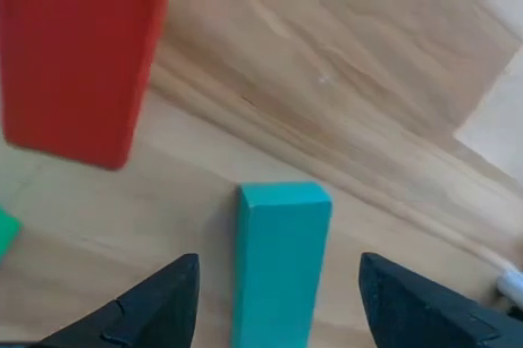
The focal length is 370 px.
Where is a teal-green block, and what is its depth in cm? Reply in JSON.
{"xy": [285, 209], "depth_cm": 10.0}
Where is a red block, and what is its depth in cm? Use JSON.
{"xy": [76, 44], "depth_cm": 7.4}
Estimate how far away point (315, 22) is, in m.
0.097
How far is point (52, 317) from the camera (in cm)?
12.0
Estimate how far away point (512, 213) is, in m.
0.144
